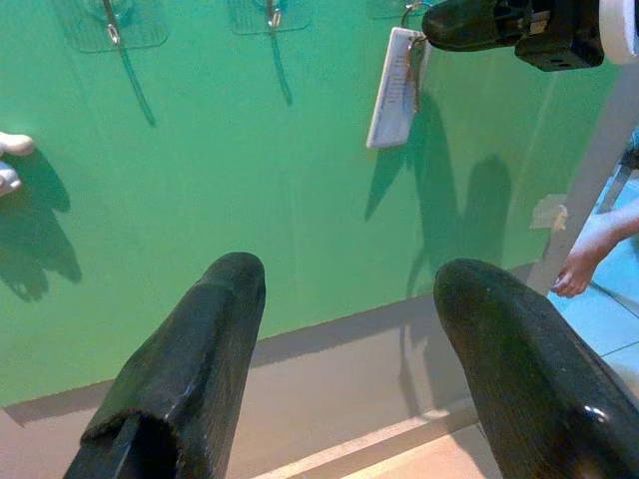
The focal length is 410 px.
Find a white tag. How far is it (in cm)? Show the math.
Pixel: (393, 114)
Edges: (387, 146), (413, 31)
Apparent size = √((413 - 387)² + (146 - 31)²) = 118 px
Physical size ≈ 8.4 cm
Distance from the camera = focal length · physical size / apparent size = 410 · 8.4 / 118 = 29.2 cm
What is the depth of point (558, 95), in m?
0.36
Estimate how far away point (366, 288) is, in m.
0.42
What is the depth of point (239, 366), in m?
0.08
